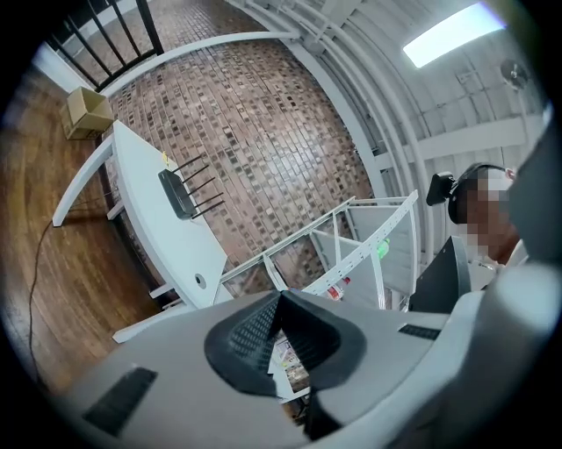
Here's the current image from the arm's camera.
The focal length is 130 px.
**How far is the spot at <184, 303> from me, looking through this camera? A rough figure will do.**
Approx. 35 cm

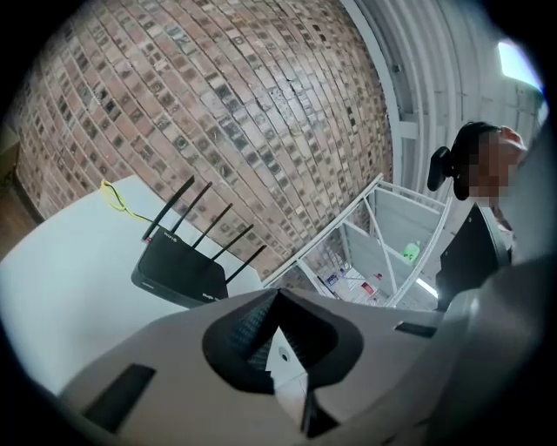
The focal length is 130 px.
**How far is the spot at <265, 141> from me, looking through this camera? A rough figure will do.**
Approx. 52 cm

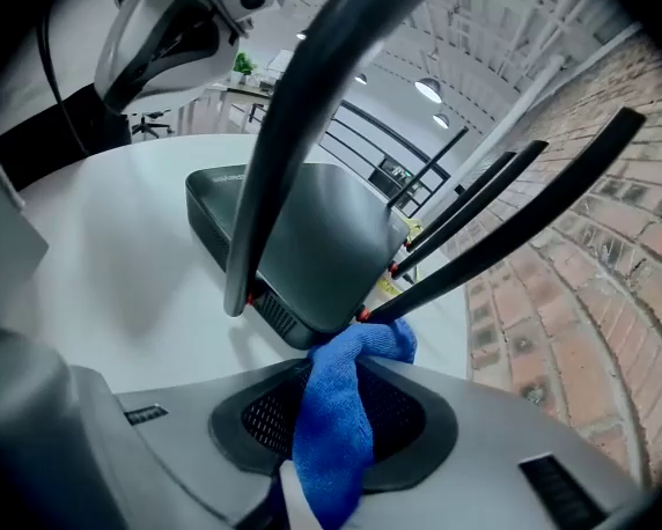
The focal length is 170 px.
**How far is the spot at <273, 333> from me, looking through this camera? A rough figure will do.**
Approx. 13 cm

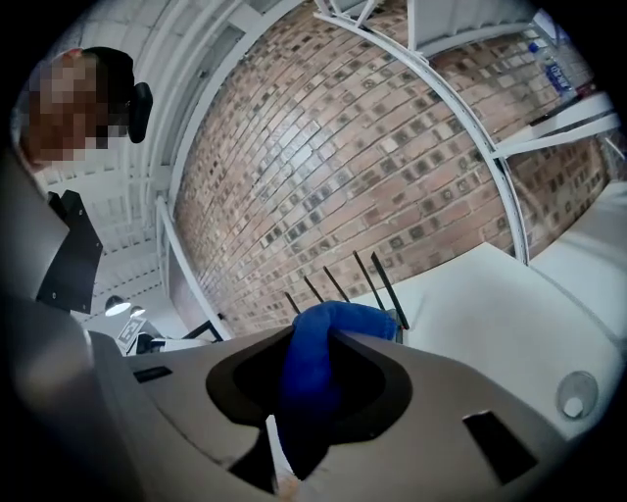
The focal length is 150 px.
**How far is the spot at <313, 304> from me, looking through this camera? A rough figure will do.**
Approx. 78 cm

